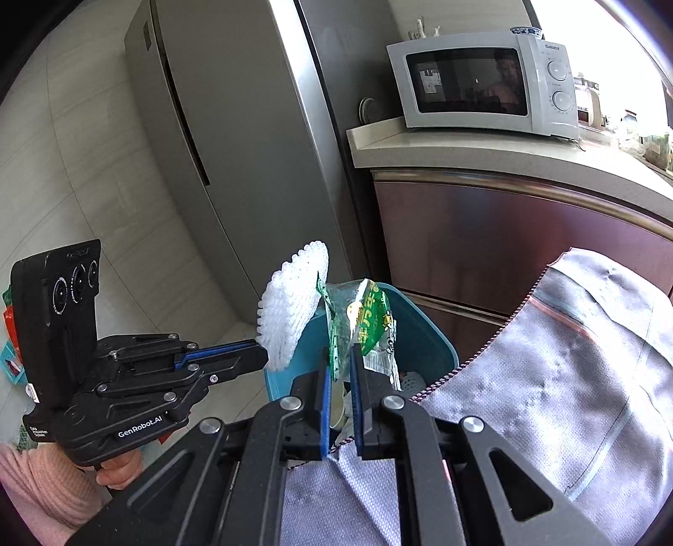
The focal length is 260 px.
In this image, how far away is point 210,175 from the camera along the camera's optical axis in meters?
0.677

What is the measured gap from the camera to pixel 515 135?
39.7cm

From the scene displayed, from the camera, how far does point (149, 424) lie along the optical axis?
0.274 feet

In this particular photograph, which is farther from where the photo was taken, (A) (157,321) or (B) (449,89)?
(A) (157,321)

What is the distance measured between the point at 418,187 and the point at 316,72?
1.034 ft

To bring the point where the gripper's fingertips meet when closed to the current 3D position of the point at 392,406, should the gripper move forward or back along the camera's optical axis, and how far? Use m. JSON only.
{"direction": "back", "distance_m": 0.051}

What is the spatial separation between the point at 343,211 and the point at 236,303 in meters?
1.001

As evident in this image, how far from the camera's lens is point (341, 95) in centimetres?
43.9

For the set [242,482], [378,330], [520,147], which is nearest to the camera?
[242,482]

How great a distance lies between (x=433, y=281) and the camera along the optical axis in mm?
597

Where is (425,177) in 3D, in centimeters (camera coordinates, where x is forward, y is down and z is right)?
(43.7, -21.4, 16.5)

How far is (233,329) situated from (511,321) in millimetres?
1512

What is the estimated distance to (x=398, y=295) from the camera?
1.050ft

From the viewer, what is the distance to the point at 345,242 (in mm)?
569

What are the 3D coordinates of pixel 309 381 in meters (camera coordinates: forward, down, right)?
(0.096, 0.036, -0.011)

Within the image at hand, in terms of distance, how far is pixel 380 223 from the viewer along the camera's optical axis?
0.659 metres

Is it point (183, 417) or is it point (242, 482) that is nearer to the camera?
point (242, 482)

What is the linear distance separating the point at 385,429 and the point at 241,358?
0.369ft

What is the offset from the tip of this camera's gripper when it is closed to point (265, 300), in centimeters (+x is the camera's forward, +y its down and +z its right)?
(2.4, -3.0, -4.6)

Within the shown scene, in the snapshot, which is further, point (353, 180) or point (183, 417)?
point (353, 180)

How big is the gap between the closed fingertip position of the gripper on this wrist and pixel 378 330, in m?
0.029

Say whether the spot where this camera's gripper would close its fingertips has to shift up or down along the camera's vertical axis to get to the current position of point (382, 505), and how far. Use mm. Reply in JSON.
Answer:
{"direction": "down", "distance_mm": 86}

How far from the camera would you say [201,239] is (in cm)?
105.8

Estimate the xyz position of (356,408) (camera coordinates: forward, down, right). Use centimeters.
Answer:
(8.2, 4.0, 0.6)

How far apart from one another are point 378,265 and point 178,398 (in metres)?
0.637

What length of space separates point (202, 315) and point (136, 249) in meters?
0.530

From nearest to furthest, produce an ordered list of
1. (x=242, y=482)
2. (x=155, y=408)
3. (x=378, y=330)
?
(x=242, y=482)
(x=155, y=408)
(x=378, y=330)
